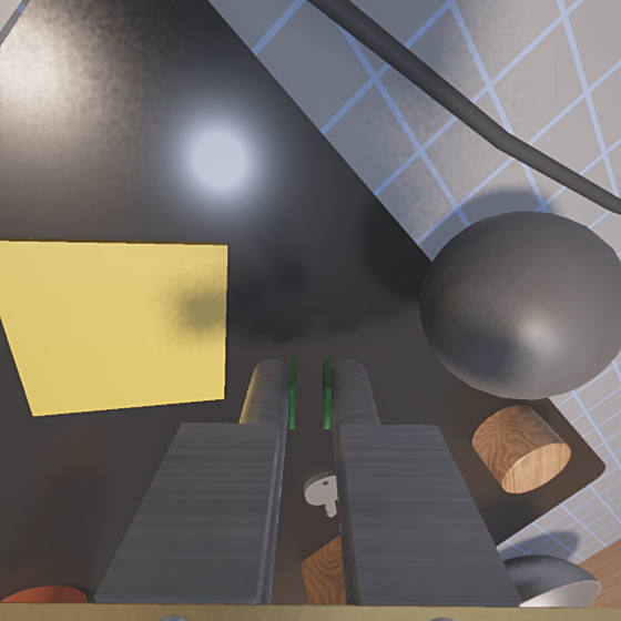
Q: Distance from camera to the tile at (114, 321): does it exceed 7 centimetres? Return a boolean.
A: true
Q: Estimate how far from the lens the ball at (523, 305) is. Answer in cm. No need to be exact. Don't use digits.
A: eleven centimetres
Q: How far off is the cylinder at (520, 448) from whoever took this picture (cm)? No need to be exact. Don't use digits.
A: twenty-two centimetres
